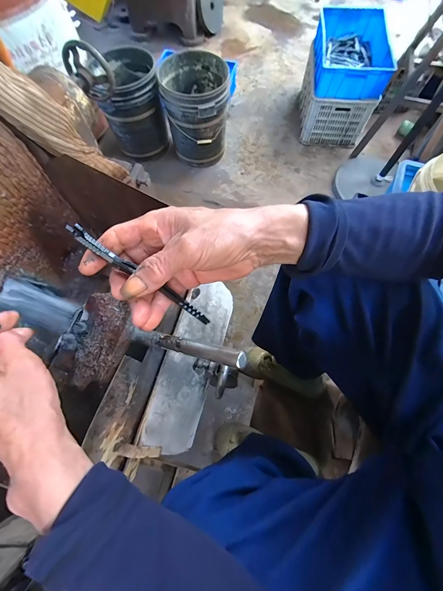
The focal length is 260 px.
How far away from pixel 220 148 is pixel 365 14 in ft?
3.529

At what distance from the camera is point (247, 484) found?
292 millimetres

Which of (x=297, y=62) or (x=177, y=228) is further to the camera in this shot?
(x=297, y=62)

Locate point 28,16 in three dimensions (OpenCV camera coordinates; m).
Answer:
(-0.847, -1.226, 1.133)

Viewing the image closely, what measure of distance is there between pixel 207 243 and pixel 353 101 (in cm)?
176.6

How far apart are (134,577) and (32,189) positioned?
1.714 ft

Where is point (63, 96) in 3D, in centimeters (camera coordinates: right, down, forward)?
(-29.0, -36.6, 47.4)

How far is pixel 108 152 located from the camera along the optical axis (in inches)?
69.33

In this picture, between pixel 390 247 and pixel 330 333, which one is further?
pixel 330 333

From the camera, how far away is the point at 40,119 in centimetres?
38.1

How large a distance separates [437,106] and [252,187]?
0.985 meters

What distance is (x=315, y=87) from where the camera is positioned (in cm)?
145.8

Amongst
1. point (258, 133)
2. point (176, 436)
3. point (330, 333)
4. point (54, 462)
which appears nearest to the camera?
point (54, 462)

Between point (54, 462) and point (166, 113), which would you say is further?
point (166, 113)

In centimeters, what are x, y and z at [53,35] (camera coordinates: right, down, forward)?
(-80.1, -123.8, 122.5)

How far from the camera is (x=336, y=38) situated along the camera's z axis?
157.6cm

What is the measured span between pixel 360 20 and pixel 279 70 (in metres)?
0.663

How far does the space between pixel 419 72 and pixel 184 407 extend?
224.4cm

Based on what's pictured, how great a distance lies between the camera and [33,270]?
0.451 meters

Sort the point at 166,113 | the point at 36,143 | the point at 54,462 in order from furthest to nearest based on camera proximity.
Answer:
the point at 166,113 → the point at 36,143 → the point at 54,462

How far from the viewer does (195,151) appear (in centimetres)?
152.3

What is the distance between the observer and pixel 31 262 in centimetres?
45.3

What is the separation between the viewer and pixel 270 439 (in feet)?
1.826
